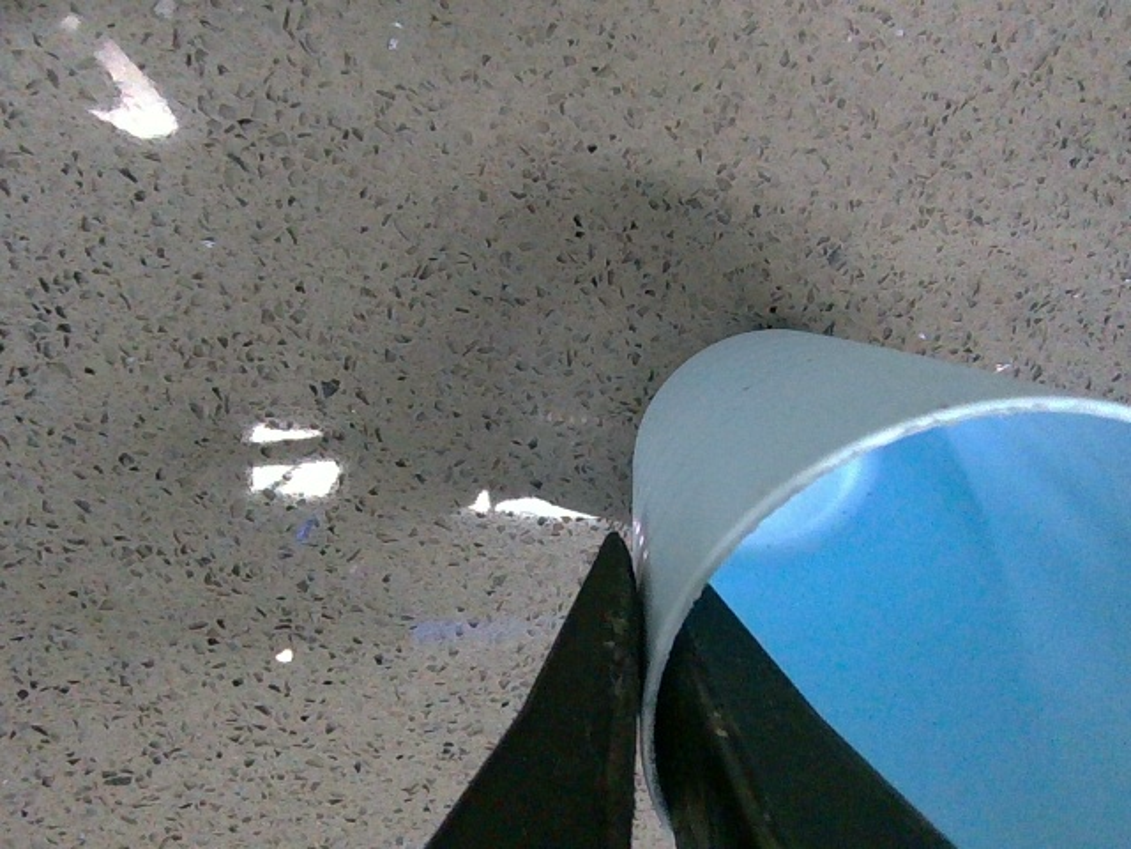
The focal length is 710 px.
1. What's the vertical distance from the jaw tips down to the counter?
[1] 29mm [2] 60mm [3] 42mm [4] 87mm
[2]
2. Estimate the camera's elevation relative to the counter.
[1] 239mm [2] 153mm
[2]
